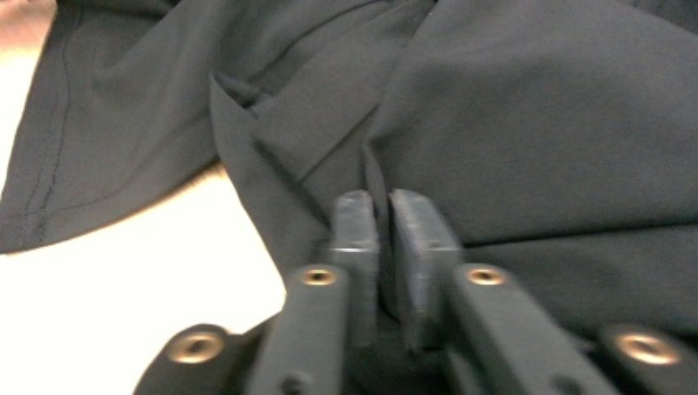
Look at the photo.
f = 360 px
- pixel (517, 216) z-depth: 0.098 m
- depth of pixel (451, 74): 0.112 m
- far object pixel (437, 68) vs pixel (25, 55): Pixel (25, 55)
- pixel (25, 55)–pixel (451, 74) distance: 0.246 m
